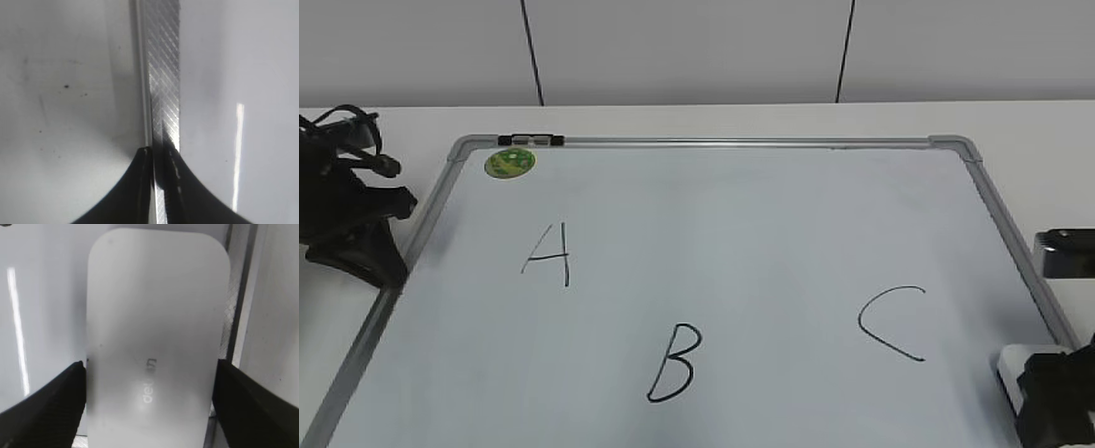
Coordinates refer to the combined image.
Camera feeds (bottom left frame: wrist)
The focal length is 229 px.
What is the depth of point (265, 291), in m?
0.135
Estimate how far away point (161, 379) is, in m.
0.111
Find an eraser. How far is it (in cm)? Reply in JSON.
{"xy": [154, 317], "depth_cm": 10.5}
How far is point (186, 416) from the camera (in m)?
0.115
